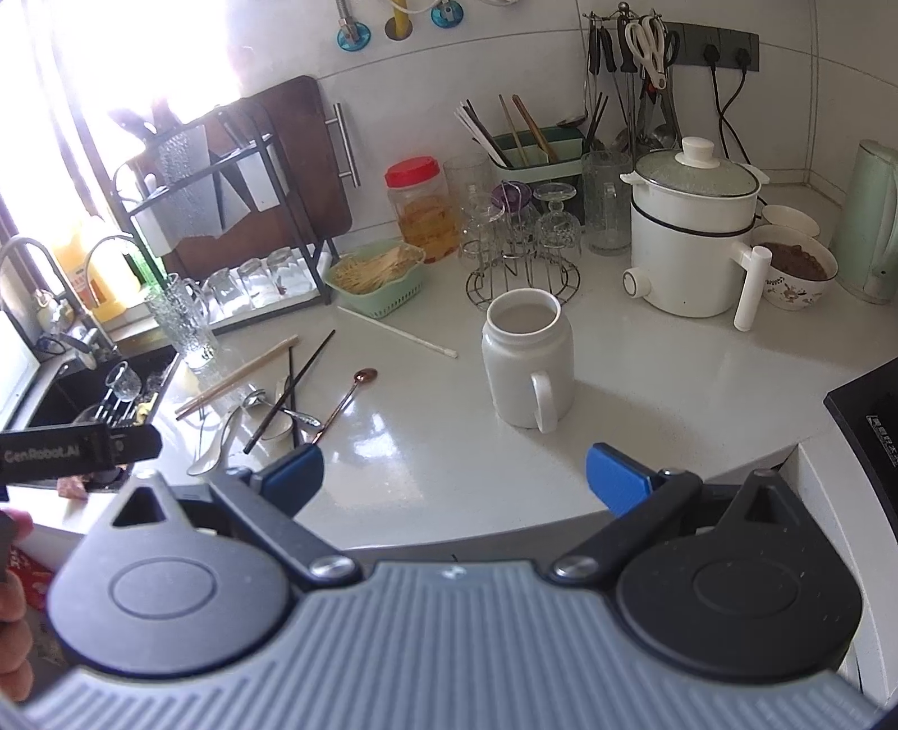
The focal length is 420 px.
the wooden stick @ (x=238, y=376) camera depth (mm):
586
the white ceramic jar @ (x=528, y=338) size along longest axis (mm):
140
the red-lidded jar @ (x=416, y=186) physical width (mm):
93
estimated width of the white ceramic jar @ (x=528, y=338) (mm):
83
spatial distance the white ceramic jar @ (x=528, y=338) to the red-lidded jar @ (x=416, y=186) (mm):
402
